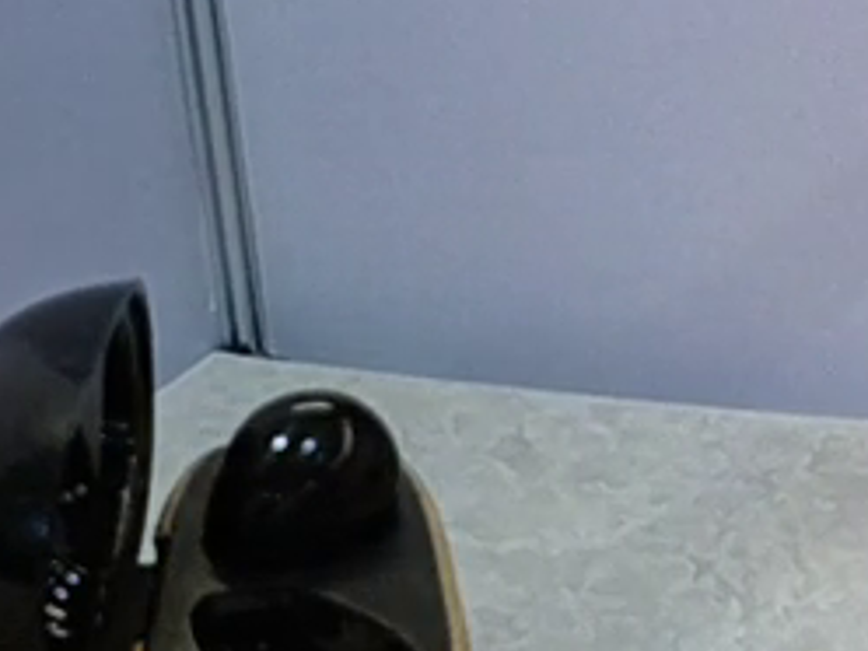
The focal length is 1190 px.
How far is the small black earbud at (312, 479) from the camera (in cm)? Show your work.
Physical size: about 1.6 cm
Endpoints: (211, 493), (398, 468)
Size in the image = sqrt((398 - 211)^2 + (493 - 468)^2) = 189 px
Depth = focal length * physical size / size in the image = 1190 * 1.6 / 189 = 10.1 cm
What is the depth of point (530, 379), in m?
0.926
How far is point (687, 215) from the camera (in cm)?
82.2
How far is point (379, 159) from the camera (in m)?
0.944
